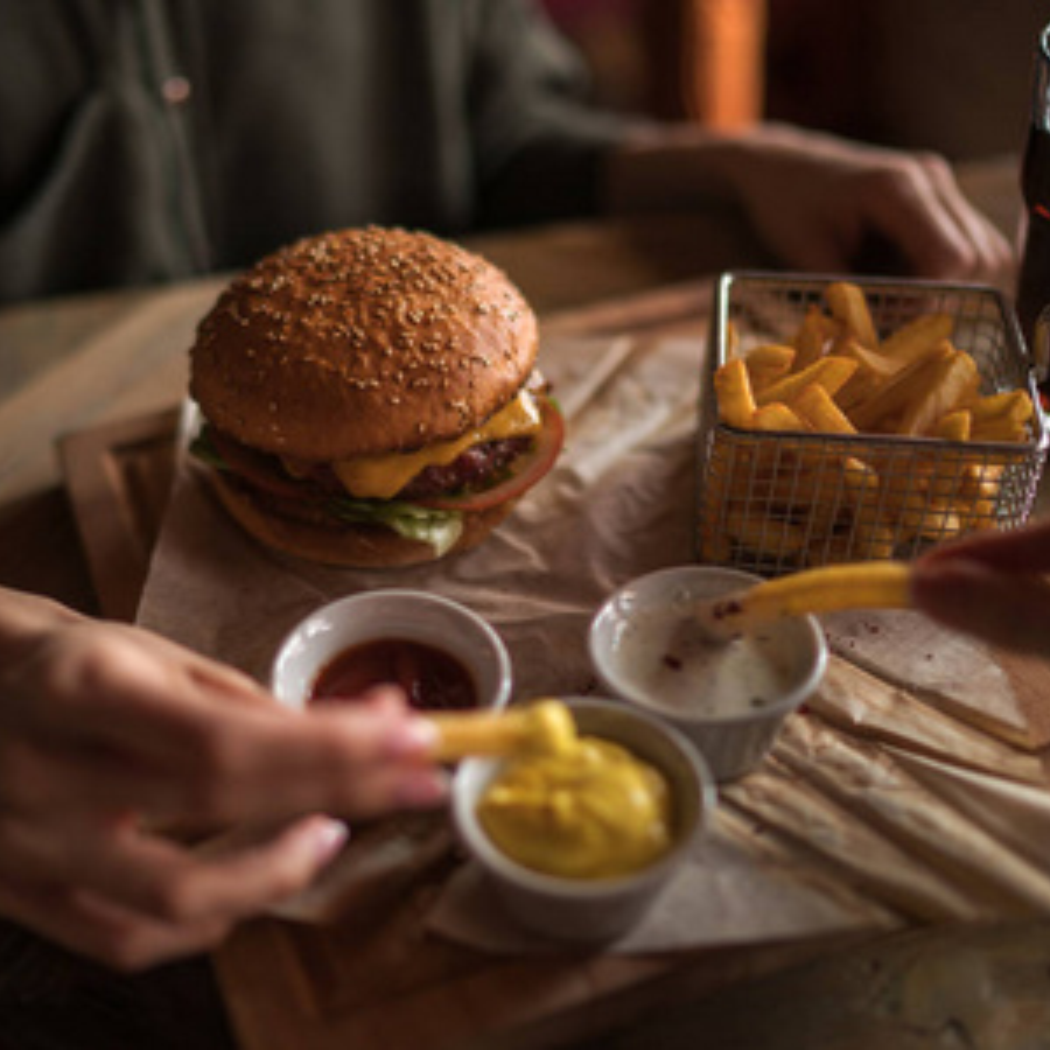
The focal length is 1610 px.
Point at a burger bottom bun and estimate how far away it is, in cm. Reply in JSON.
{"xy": [344, 533], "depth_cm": 51.4}
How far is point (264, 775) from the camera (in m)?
0.354
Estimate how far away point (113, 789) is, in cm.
35.9
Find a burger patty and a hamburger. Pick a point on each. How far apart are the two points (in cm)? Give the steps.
Burger patty: at (414, 488), depth ≈ 51.2 cm
Hamburger: at (372, 400), depth ≈ 49.3 cm
Offset across the image ≈ 2.9 cm
Depth offset = 51.2 − 49.3 = 1.9 cm
Total distance = √(offset across the image² + depth offset²) = √(2.9² + 1.9²) = 3.5 cm
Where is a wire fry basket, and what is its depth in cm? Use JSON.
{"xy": [859, 470], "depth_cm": 46.3}
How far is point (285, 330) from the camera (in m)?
0.505
